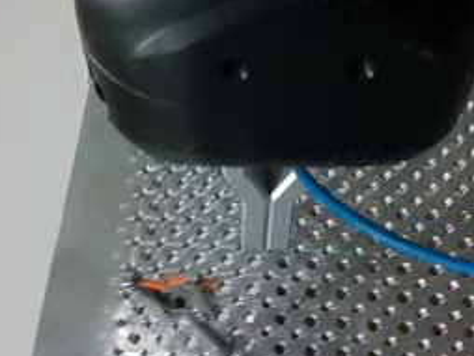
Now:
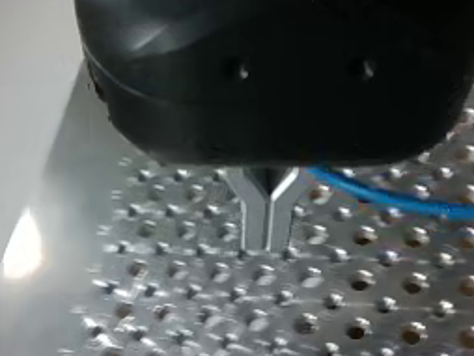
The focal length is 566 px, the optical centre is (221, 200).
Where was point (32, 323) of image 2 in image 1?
out of view
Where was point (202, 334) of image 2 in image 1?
out of view
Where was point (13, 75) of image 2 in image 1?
out of view
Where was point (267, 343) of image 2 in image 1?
out of view
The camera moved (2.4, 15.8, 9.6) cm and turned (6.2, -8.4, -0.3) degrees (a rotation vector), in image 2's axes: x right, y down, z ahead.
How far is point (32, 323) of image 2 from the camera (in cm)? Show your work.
Same point in image 1: out of view, so can't triangulate
Depth by eye ≈ 25.9 cm
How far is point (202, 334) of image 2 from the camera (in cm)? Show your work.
Same point in image 1: out of view, so can't triangulate
Depth by eye ≈ 23.4 cm
